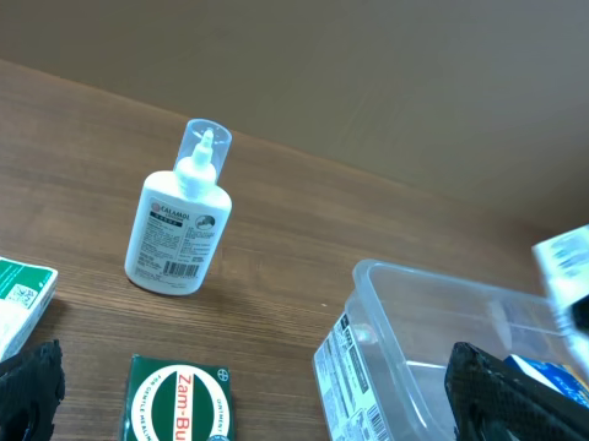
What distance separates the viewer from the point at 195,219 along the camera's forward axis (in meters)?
0.264

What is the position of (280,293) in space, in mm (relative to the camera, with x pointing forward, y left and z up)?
(366, 14, -67)

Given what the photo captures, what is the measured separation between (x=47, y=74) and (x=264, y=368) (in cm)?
47.6

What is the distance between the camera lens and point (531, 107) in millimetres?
669

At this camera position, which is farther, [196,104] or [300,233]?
[196,104]

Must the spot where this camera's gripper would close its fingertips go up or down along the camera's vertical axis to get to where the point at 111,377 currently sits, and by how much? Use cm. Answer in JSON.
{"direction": "down", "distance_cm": 6.5}

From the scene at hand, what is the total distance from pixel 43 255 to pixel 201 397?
0.166 m

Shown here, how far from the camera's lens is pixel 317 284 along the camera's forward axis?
0.399 metres

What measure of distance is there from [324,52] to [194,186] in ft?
1.254

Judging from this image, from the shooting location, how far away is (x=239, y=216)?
1.422 ft

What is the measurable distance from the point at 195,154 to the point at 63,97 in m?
0.334

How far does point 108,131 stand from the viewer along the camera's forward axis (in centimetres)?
45.3

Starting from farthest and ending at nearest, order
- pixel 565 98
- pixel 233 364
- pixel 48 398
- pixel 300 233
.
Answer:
pixel 565 98 > pixel 300 233 > pixel 233 364 > pixel 48 398

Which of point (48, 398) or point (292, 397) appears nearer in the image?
point (48, 398)

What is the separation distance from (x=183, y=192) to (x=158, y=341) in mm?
107

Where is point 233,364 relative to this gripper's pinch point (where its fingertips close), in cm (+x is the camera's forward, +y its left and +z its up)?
(19.1, 3.5, -7.1)

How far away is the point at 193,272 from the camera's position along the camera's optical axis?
295 mm

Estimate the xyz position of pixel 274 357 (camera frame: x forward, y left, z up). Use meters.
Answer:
(0.307, 0.016, -0.106)

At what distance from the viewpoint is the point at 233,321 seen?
0.316m

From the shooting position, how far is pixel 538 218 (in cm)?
83.6

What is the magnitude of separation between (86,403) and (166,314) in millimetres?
85

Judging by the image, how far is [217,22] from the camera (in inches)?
19.92

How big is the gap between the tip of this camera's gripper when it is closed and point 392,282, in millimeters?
191

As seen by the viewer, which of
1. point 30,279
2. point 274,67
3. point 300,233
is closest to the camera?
point 30,279

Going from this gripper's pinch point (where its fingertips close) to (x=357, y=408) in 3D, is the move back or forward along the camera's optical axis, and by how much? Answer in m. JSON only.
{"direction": "forward", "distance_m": 0.143}

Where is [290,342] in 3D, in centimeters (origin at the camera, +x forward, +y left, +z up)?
(32.5, 0.4, -9.9)

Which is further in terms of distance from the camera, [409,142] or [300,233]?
[409,142]
